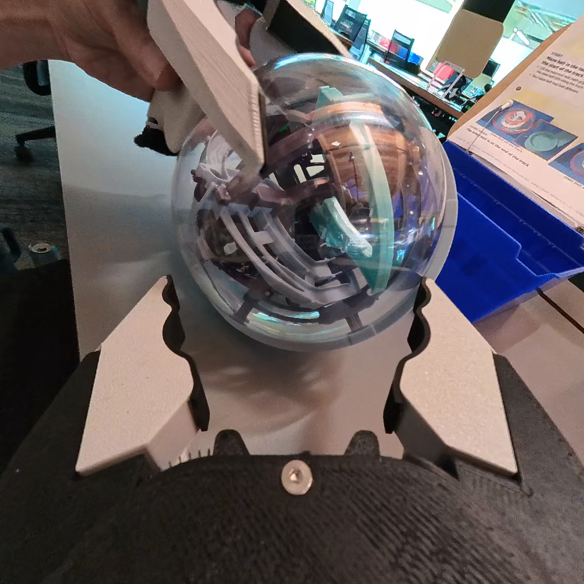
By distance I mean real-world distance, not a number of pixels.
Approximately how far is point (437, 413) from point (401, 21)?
21.713 ft

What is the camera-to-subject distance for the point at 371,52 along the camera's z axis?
441.0cm

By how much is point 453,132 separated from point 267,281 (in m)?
0.515

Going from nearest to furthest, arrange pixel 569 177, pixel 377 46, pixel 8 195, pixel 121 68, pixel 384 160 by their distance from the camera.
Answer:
pixel 384 160 → pixel 121 68 → pixel 569 177 → pixel 8 195 → pixel 377 46

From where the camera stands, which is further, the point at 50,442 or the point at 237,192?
the point at 237,192

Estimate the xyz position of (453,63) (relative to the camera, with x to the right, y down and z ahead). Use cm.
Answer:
(98.5, -139.2, 160.4)

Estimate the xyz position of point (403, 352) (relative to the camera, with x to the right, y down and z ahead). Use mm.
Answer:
(100, 54, 236)

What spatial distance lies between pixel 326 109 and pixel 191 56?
5.1cm

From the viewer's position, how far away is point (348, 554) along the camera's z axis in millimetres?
41

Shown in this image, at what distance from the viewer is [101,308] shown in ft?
0.554

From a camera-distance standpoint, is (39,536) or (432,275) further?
(432,275)

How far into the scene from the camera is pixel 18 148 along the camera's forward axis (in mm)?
1181

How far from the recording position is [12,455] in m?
0.163

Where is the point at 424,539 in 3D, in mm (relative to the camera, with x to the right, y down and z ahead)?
(21, 40, 42)

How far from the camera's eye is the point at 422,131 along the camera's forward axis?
0.118 meters

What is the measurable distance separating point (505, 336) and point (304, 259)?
0.324 meters

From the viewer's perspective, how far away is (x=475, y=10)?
143.0cm

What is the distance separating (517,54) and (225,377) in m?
7.074

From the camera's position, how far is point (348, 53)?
0.164 m

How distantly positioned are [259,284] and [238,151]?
0.175 ft

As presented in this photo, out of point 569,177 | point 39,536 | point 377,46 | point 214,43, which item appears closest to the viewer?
point 39,536

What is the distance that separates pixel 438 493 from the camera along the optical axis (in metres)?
0.047
